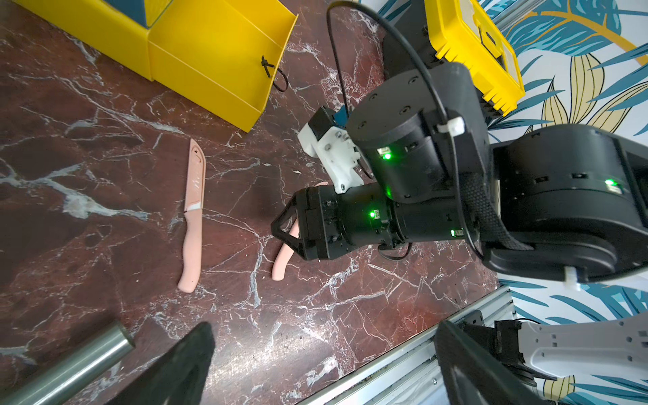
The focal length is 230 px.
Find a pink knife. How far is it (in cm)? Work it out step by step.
Position in the image: (194, 194)
Endpoints: (188, 292), (200, 147)
Size in the image = √((200 − 188)² + (292 − 147)²) = 145 px
Real size ≈ 16.2 cm
Depth = focal length × real size ÷ size in the image = 230 × 16.2 ÷ 145 = 25.7 cm
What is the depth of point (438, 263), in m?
0.530
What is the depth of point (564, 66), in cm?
59.0
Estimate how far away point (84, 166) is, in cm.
22.9
